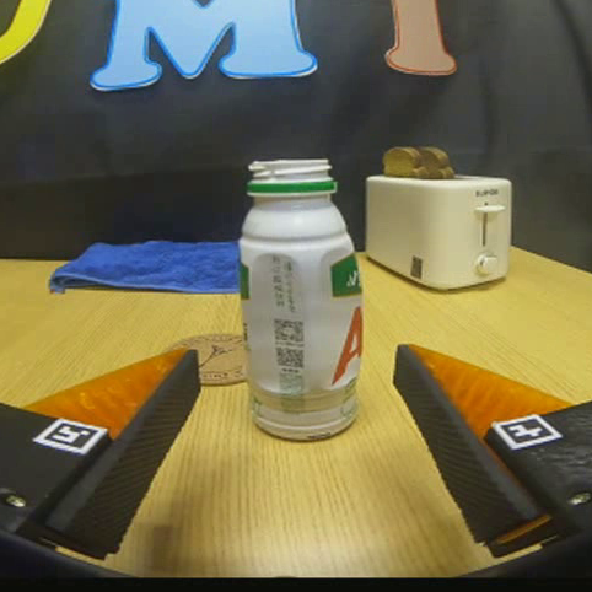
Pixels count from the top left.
With one ping from a sonar on the camera, would it pick up the echo off the white toaster after the one off the bottle located at 299,292?
[A] no
[B] yes
-> B
The blue cloth located at 157,265 would fall on which page of a book spread, left or right, if the image is printed as-is?
[A] right
[B] left
-> B
If this photo were printed and then turned round through a full circle, which side would the white toaster be on, right or left?
[A] left
[B] right
-> B
A puck slides from the white toaster horizontally toward the left border of the image. Will it go over the image's central vertical line?
[A] yes
[B] no
-> A
If the image were cropped to keep only x >= width / 2, would the part of the blue cloth located at 157,265 be cut out?
[A] no
[B] yes
-> B
